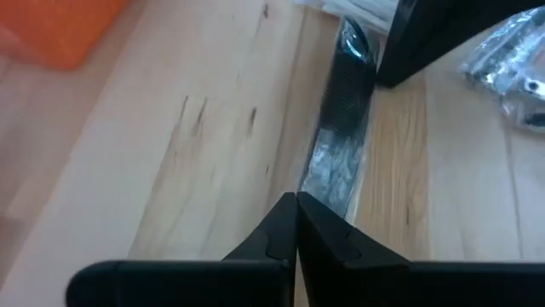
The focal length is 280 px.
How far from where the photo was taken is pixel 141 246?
120 millimetres

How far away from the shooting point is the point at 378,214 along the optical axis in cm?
13.2

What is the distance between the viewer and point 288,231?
7.1 cm

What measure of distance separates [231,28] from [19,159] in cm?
13.0

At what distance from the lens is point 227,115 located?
14.6 centimetres

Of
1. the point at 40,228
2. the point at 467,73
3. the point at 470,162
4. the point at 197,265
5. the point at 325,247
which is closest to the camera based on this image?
the point at 197,265

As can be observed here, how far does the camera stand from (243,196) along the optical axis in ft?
0.430

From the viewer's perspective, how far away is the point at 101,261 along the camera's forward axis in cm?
11.7

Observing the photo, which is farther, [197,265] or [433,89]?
[433,89]

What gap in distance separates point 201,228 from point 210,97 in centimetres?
6.9

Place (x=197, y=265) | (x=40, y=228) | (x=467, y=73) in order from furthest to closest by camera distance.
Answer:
1. (x=467, y=73)
2. (x=40, y=228)
3. (x=197, y=265)

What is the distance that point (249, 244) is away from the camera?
0.210ft

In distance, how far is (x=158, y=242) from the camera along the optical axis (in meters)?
0.121

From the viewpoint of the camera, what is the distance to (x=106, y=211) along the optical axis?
125 millimetres

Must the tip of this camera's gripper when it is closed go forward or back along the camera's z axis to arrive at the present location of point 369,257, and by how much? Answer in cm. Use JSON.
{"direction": "back", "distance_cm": 5.1}

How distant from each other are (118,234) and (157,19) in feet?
0.416

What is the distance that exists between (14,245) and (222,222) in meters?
0.089

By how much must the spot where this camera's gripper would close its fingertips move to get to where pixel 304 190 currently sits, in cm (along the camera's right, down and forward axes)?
(0.4, -0.3, 2.2)

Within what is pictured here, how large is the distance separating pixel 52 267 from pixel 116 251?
0.085 ft

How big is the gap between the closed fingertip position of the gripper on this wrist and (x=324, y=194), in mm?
24

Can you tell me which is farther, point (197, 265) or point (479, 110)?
point (479, 110)

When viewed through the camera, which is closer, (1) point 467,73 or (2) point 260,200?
(2) point 260,200

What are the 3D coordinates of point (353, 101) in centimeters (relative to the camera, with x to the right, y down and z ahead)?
(4.3, -3.0, 14.9)

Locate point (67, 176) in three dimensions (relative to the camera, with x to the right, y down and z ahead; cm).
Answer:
(-9.8, 0.9, 12.9)

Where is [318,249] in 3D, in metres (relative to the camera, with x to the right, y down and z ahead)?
(0.012, 0.025, 0.073)

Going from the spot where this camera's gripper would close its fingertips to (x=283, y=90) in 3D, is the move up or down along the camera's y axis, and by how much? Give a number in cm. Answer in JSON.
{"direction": "up", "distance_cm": 5.5}
